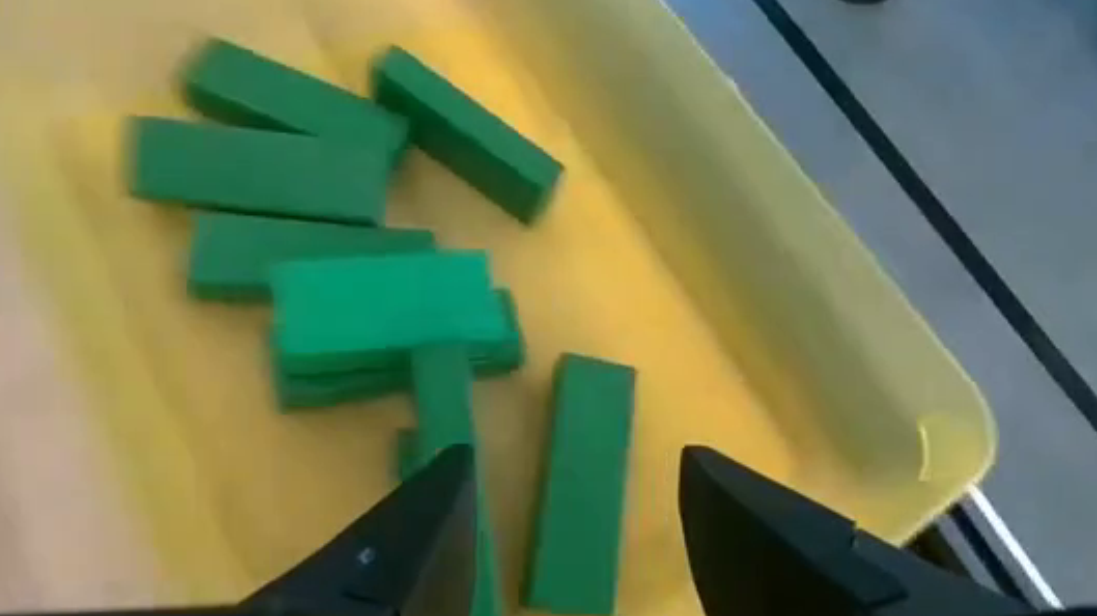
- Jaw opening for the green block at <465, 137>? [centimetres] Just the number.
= 2.3
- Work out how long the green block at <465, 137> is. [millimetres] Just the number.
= 73
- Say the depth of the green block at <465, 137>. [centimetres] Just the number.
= 22.5
